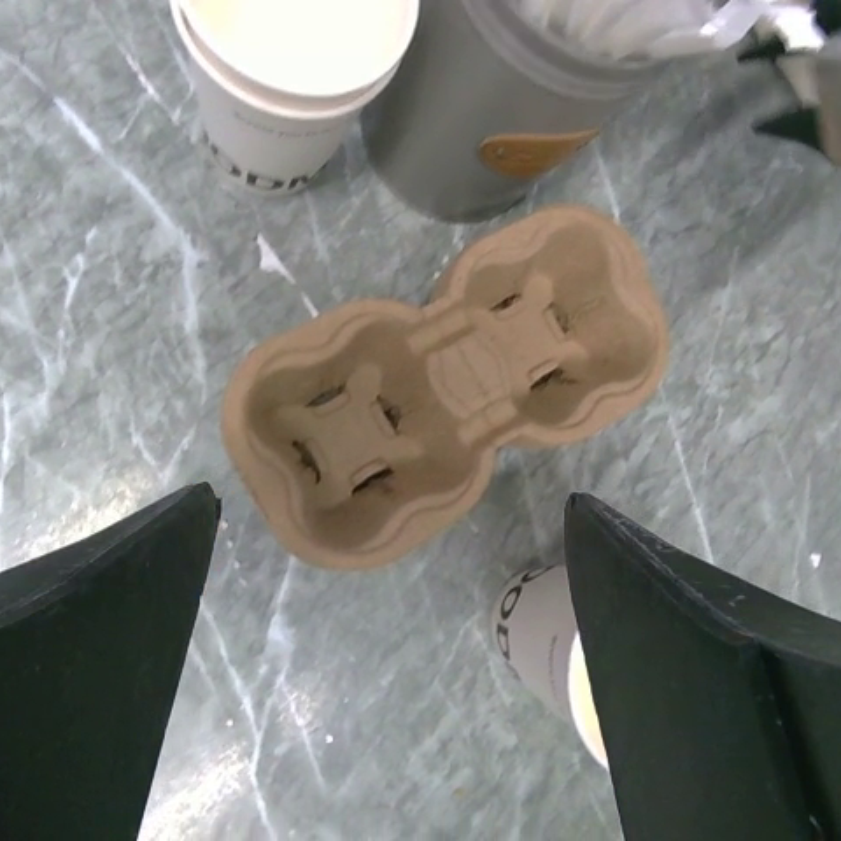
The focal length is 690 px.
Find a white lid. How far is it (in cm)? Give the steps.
Pixel: (305, 48)
Endpoints: (211, 48), (405, 48)
Apparent size = 405 − 211 = 194 px
Physical size ≈ 6.9 cm
Distance from the camera = focal length × physical size ÷ apparent size = 690 × 6.9 ÷ 194 = 24.5 cm
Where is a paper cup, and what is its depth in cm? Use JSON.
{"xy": [535, 621], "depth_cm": 30.9}
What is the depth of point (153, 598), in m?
0.12
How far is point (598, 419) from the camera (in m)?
0.32
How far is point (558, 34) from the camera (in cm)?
23.2
